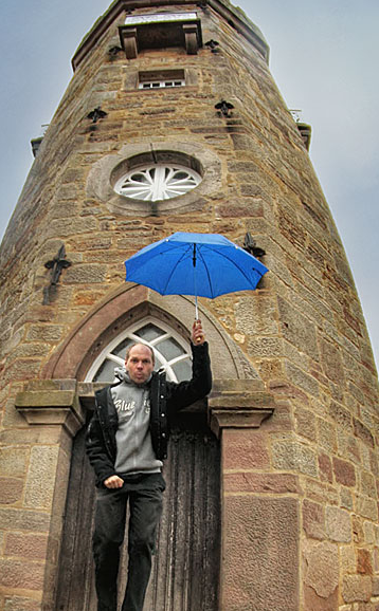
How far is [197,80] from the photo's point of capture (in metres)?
7.70

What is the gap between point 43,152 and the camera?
8597 millimetres

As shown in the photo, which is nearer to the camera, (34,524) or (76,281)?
(34,524)

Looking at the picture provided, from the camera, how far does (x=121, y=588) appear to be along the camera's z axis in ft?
14.6

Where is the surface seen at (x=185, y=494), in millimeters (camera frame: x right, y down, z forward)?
(-30, 1584, 4762)

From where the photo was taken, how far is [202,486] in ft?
15.7

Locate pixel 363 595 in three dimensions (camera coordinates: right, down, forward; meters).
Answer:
(1.51, 2.51, 4.89)

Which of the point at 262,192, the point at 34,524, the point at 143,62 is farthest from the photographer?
the point at 143,62

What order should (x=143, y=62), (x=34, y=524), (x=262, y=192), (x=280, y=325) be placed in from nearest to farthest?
1. (x=34, y=524)
2. (x=280, y=325)
3. (x=262, y=192)
4. (x=143, y=62)

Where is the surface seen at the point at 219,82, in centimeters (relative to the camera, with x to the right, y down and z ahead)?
(37, -275, 758)

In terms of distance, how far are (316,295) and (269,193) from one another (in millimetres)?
1176

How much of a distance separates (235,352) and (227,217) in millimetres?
1602

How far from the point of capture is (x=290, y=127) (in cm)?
883

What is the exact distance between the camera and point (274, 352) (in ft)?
16.1

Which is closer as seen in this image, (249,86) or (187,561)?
(187,561)

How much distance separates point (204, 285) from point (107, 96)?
4.65m

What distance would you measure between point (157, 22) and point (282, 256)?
438 cm

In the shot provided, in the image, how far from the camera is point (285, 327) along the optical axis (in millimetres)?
5143

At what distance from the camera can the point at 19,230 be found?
7434 millimetres

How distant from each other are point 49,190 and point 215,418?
376cm

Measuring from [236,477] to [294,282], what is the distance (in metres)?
2.21

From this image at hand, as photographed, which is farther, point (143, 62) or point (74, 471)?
point (143, 62)

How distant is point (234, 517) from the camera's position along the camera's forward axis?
13.7 ft
